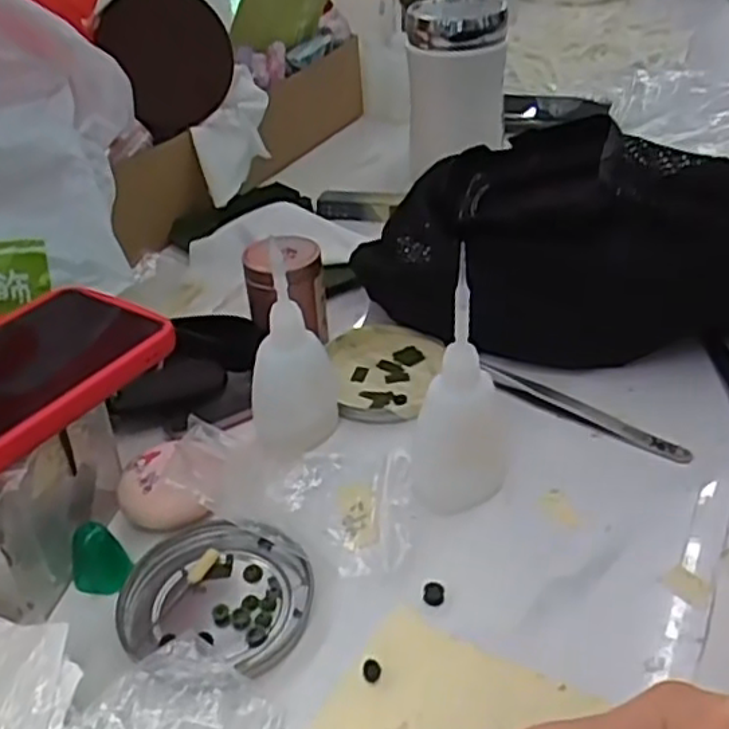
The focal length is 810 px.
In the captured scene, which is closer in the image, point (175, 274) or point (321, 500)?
point (321, 500)

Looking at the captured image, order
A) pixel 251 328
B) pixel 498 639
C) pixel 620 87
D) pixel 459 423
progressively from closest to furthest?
pixel 498 639 → pixel 459 423 → pixel 251 328 → pixel 620 87

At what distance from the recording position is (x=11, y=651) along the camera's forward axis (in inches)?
11.97

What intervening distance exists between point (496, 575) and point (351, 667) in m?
0.07

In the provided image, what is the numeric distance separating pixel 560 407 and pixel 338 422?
0.12m

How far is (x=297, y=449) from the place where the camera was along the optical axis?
0.41 m

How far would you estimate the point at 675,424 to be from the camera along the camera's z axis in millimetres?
413

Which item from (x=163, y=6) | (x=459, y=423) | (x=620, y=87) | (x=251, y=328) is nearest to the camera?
(x=459, y=423)

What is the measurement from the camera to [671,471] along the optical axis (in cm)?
39.1

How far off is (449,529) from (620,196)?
17.8 centimetres

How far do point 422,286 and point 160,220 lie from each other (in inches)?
9.69

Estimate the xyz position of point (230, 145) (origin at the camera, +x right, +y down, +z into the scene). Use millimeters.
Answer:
(-103, -167, 612)

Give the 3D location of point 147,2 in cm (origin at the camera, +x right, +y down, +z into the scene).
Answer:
(-15.6, -26.0, 57.0)

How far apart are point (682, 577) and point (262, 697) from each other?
17.8 centimetres

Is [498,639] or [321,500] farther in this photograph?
[321,500]

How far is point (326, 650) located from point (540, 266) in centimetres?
22.5

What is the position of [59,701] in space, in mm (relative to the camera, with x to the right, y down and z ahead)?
(-107, 119, 286)

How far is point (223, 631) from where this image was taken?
331mm

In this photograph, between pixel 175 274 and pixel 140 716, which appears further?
pixel 175 274

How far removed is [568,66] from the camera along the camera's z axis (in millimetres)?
918

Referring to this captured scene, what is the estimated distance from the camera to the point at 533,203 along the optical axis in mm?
412

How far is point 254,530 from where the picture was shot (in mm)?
363

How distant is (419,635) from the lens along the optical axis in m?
0.32
